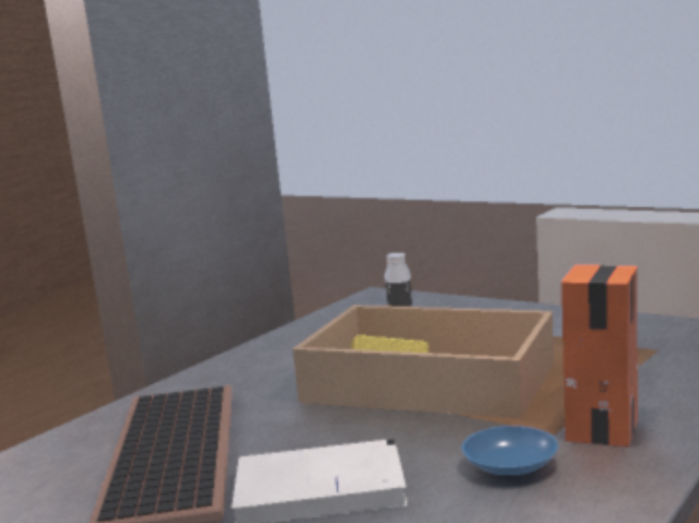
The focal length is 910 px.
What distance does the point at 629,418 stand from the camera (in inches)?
38.23

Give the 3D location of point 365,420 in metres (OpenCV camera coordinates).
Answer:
(0.020, 0.197, 1.117)

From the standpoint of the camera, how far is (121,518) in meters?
0.902

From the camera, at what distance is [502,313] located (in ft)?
4.116

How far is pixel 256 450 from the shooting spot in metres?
1.064

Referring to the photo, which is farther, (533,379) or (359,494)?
(533,379)

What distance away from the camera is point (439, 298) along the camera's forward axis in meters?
1.625

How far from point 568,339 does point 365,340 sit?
1.048 ft

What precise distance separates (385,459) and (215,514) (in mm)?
184

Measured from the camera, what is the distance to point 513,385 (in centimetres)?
106.7

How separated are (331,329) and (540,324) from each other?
290 millimetres

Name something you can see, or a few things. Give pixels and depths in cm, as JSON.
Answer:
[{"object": "box", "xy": [600, 353], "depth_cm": 95.9}, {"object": "bottle", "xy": [398, 281], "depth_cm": 151.1}, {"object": "bowl", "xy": [509, 450], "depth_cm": 98.5}, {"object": "keyboard", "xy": [167, 464], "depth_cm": 100.9}]

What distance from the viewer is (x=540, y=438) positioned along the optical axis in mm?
977

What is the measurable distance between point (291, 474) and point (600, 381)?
1.136 feet

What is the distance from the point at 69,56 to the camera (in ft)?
8.419

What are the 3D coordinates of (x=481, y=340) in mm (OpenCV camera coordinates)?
(188, 113, 1277)
